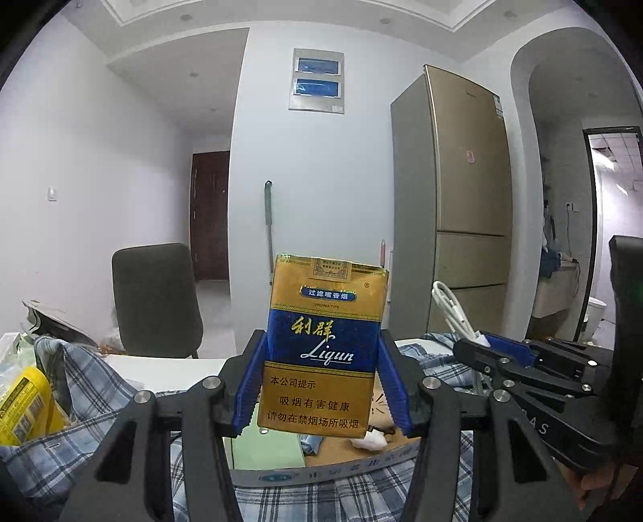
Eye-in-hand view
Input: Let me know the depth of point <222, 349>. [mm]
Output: 1903 millimetres.
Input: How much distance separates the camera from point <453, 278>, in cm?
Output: 99.6 centimetres.
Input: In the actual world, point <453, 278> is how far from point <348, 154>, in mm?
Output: 891 millimetres.
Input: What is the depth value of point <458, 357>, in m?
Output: 0.157 metres.
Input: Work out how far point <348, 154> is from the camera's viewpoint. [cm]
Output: 131.0 centimetres.
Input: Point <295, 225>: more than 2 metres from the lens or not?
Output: No.
